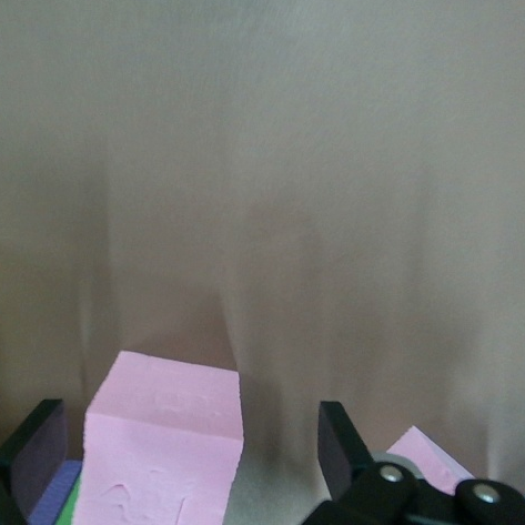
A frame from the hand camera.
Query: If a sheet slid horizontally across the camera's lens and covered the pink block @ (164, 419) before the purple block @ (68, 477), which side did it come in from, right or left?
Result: right
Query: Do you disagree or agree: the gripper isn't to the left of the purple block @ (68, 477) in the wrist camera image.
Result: agree
